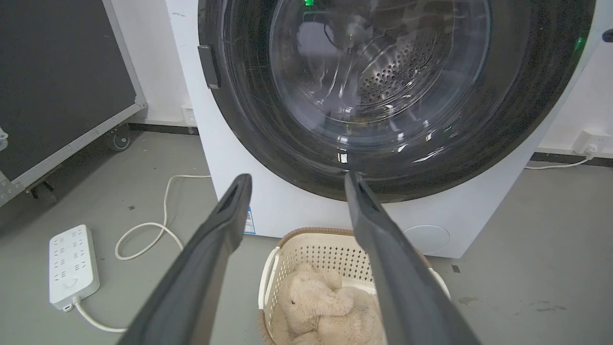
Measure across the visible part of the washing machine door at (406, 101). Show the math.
Real span ≈ 47.8 cm
Edge pixels: (216, 101), (556, 101)
Span in pixels = 556 - 216 = 340 px
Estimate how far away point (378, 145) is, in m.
0.421
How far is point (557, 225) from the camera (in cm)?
68.4
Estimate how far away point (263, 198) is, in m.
0.540
